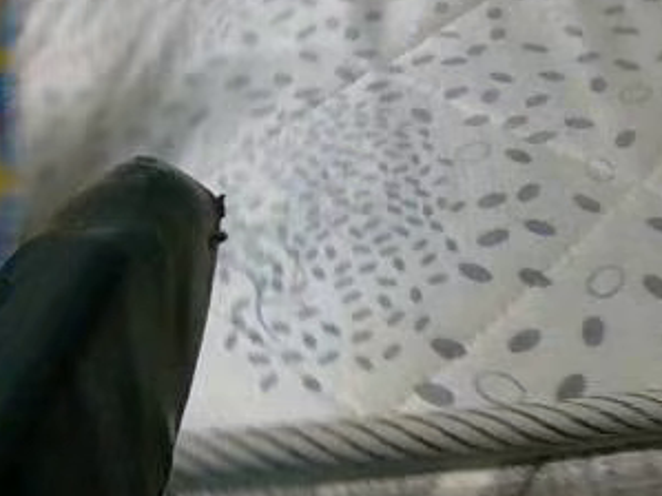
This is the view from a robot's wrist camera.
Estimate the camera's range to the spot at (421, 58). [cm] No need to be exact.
30
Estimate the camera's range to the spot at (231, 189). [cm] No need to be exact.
27
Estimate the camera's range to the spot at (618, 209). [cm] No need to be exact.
24
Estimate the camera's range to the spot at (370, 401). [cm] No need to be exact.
20
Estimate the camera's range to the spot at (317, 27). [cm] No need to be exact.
33
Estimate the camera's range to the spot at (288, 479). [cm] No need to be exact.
20
